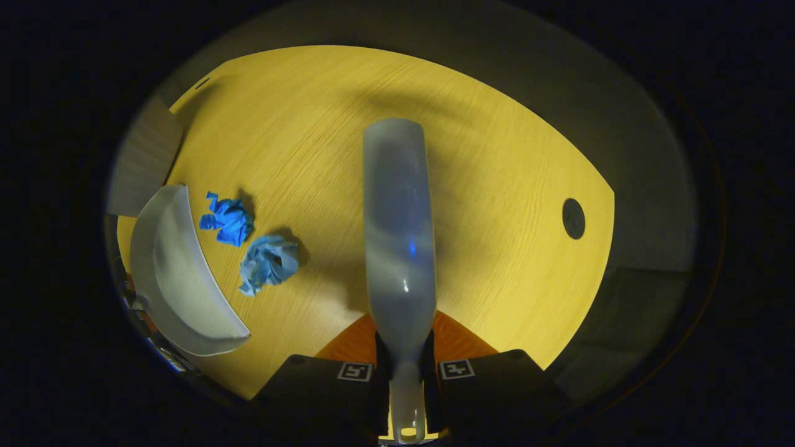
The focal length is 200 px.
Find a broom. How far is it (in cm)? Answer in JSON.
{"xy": [399, 248], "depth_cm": 9.1}
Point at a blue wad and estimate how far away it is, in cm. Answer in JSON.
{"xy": [228, 220], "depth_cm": 13.0}
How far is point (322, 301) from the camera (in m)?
0.165
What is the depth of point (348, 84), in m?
0.178
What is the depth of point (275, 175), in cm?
16.6
